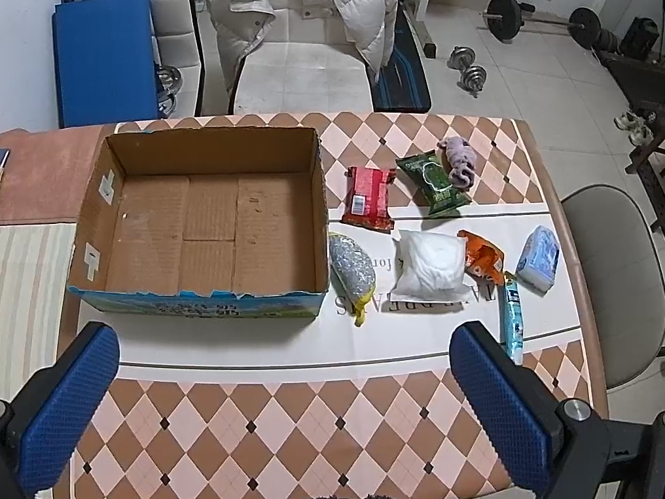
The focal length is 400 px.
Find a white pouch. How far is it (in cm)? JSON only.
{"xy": [431, 269], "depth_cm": 53.3}
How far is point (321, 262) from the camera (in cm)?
50.4
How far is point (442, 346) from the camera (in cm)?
52.7
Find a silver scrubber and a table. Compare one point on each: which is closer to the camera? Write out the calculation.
Silver scrubber: at (351, 269), depth ≈ 55.3 cm
Table: at (281, 429), depth ≈ 47.2 cm
Depths: 47.2 < 55.3
Closer: table
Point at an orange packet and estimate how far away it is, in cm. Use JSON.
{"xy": [484, 255], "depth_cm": 55.8}
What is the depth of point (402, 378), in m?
0.505
